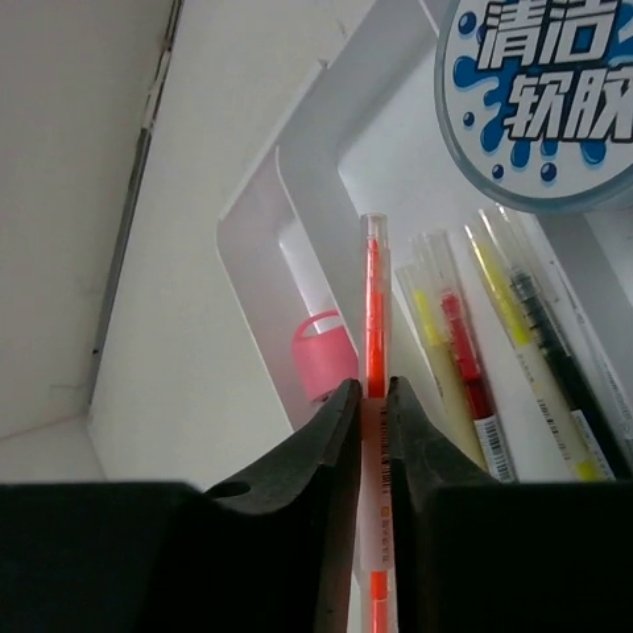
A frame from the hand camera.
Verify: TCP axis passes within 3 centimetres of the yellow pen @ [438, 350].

No.

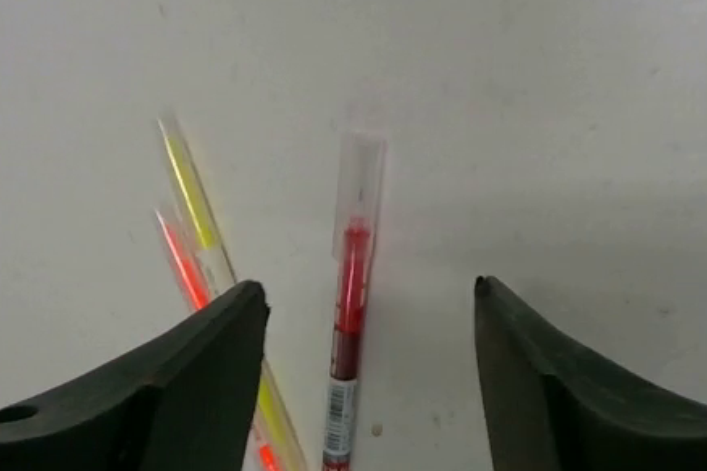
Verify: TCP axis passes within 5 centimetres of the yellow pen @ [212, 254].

No.

